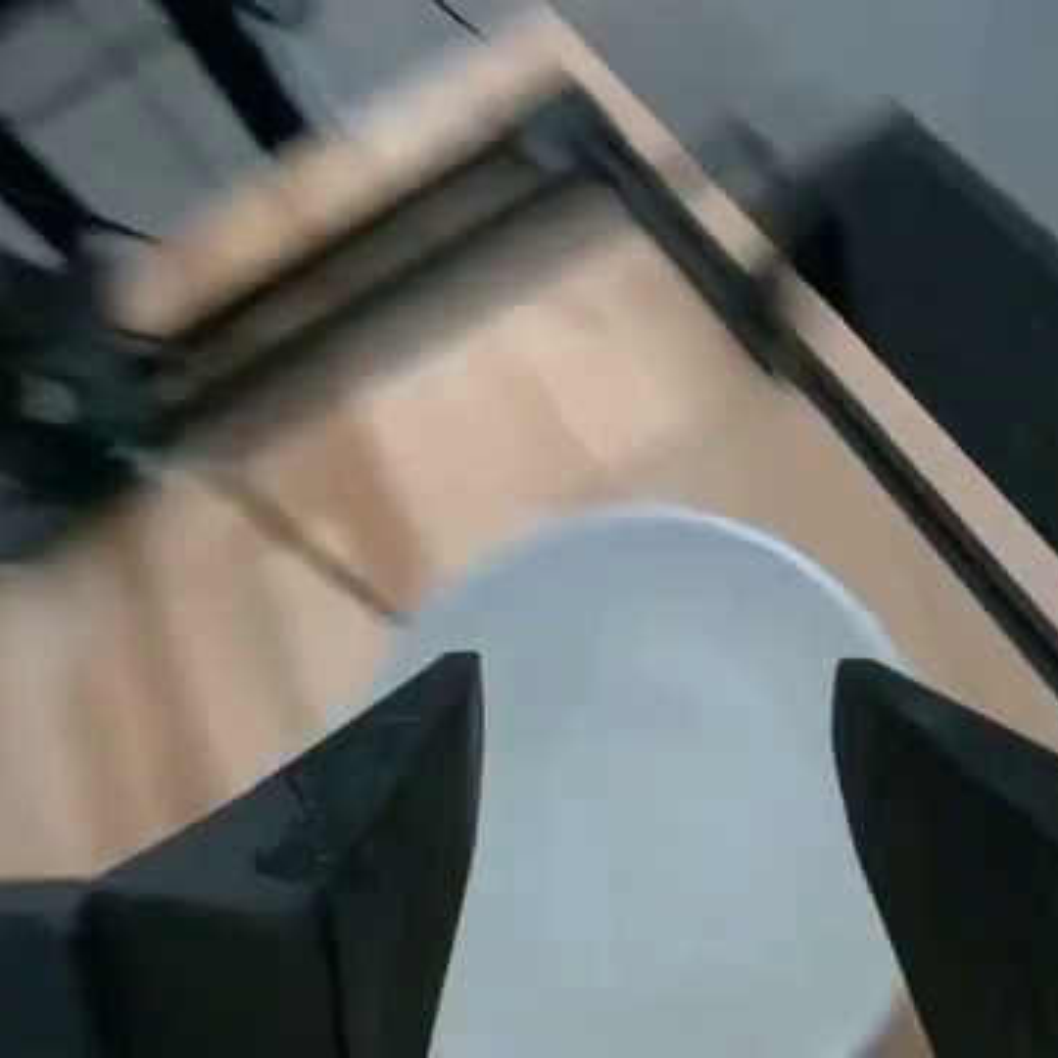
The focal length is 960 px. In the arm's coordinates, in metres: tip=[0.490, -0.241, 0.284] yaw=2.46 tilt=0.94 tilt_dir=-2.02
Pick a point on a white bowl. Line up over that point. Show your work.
White bowl: at (650, 739)
Spot straight below the gripper: (827, 975)
Offset right in the picture ≈ -0.035 m
Offset up in the picture ≈ 0.051 m
Picture right, in the arm's axes = (cos(yaw), sin(yaw)) = (cos(2.46), sin(2.46)) = (-0.777, 0.630)
Picture up, in the arm's axes = (-sin(yaw), cos(yaw)) = (-0.630, -0.777)
Move = offset right × picture right + offset up × picture up = -0.035 × (-0.777, 0.630) + 0.051 × (-0.630, -0.777) = (-0.005, -0.062) m
New position = tip + move = (0.490, -0.241) + (-0.005, -0.062) = (0.485, -0.303) m
Distance to move = √((-0.005)² + (-0.062)²) = 0.062 m
Lined up before the move (within 0.02 m)? 0.062 ≥ 0.02, so no
